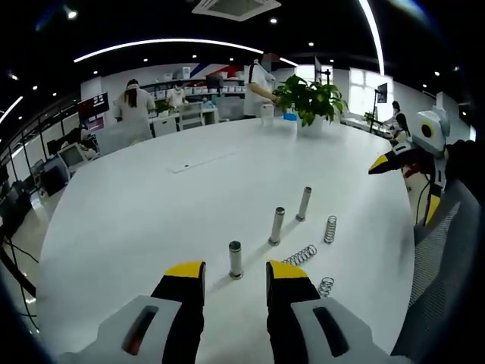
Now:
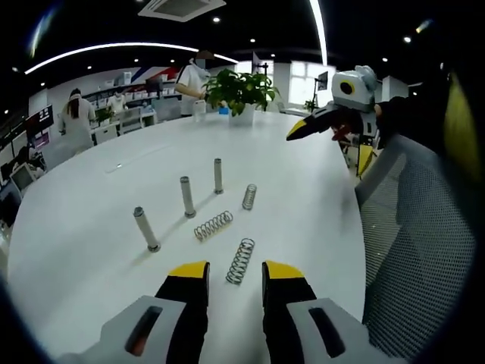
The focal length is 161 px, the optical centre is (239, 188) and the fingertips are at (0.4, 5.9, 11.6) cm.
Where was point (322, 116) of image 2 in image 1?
[401, 154]
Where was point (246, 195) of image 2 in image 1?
[327, 227]
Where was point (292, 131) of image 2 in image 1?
[374, 165]
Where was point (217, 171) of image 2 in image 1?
[304, 200]
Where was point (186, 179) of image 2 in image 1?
[282, 211]
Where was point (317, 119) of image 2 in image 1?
[397, 156]
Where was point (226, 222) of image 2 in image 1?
[310, 256]
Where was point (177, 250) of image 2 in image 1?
[259, 280]
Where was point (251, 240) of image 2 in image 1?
[332, 278]
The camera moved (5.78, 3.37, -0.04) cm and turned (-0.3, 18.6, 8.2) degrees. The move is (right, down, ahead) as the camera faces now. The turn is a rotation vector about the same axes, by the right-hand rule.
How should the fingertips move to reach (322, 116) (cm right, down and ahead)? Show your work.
In image 1: (401, 154)
Lens distortion: too large to triangulate
Estimated depth ≈ 24.0 cm
Right of the camera ≈ 15.0 cm
Down from the camera ≈ -13.0 cm
Offset = (right, down, depth) − fingertips = (15.0, -13.0, 24.0) − (0.4, 5.9, 11.6) = (14.6, -18.9, 12.4) cm
Is that point where the fingertips would close? no
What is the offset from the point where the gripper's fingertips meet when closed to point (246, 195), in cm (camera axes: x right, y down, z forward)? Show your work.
In image 1: (327, 227)
Lens distortion: too large to triangulate
Estimated depth ≈ 25.4 cm
Right of the camera = (x − centre x) × depth ÷ focal length = (246 − 239) × 25.4 ÷ 161 = 1.1 cm
Down from the camera = (y − centre y) × depth ÷ focal length = (195 − 188) × 25.4 ÷ 161 = 1.1 cm
Offset = (right, down, depth) − fingertips = (1.1, 1.1, 25.4) − (0.4, 5.9, 11.6) = (0.7, -4.8, 13.8) cm
Is that point where the fingertips would close? no
